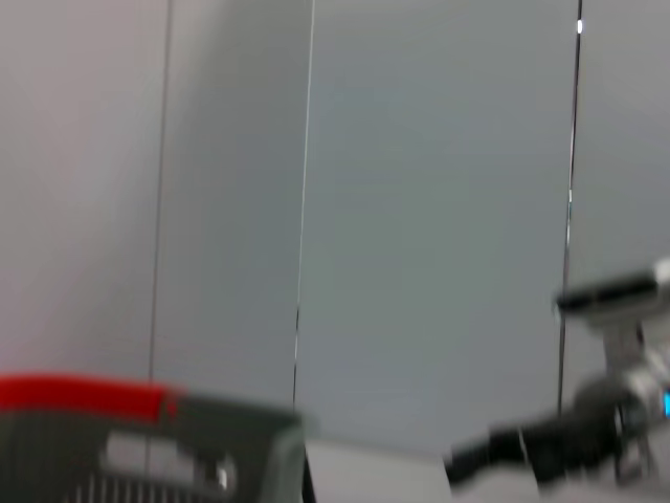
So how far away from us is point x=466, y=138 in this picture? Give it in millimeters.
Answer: Around 913 millimeters.
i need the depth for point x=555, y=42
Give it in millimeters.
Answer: Around 877 millimeters.
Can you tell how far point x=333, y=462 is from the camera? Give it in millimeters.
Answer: Around 830 millimeters.
